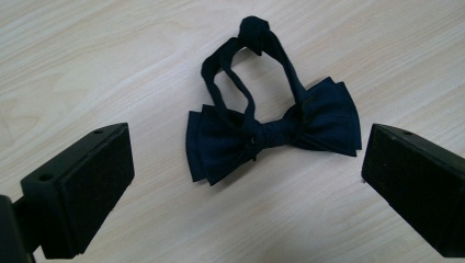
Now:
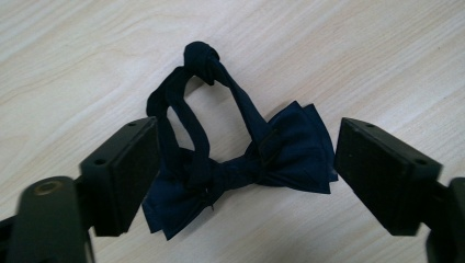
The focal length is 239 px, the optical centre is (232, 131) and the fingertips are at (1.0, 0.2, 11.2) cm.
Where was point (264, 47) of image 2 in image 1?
[304, 31]
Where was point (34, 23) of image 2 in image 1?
out of view
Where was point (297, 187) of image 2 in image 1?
[329, 149]
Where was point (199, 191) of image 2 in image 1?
[242, 144]
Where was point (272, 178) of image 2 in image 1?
[307, 138]
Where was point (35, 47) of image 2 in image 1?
[102, 14]
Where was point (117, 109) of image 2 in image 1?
[170, 73]
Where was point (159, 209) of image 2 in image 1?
[204, 159]
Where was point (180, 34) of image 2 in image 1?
[231, 14]
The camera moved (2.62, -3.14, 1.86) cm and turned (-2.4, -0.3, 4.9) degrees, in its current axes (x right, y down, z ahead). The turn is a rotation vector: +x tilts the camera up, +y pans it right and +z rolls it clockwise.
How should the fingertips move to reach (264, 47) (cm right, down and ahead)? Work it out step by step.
Same point in image 1: (304, 31)
Lens distortion: small
Corrected for the turn = (304, 31) rotated by (2.4, 0.3, -4.9) degrees = (297, 13)
Shift in y = 13 − 47 = -34 px
Pixels from centre = 13 − 131 = -118 px
Depth = (focal length × move down − pixels from centre × move ahead) / shift = (239 × (-3.14) − (-118) × 1.86) / (-34) = (-750.46 − (-219.48)) / (-34) = -530.98 / (-34) = 15.6 cm
Right of the camera = (x − centre x) × depth / focal length = (264 − 232) × 15.6 / 239 = 2.1 cm
Down from the camera = (y − centre y) × depth / focal length = (47 − 131) × 15.6 / 239 = -5.5 cm
From the fingertips = (right, down, depth) − fingertips = (2.1, -5.5, 15.6) − (1.0, 0.2, 11.2) = (1.1, -5.7, 4.4) cm
If I closed now, would that point be between the fingertips? no
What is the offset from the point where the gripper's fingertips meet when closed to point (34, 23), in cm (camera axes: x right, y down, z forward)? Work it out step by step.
Same point in image 1: out of view, so can't triangulate
Estimated depth ≈ 16.0 cm
Right of the camera ≈ -13.4 cm
Down from the camera ≈ -7.3 cm
From the fingertips = (right, down, depth) − fingertips = (-13.4, -7.3, 16.0) − (1.0, 0.2, 11.2) = (-14.4, -7.5, 4.8) cm
If I closed now, would that point be between the fingertips? no
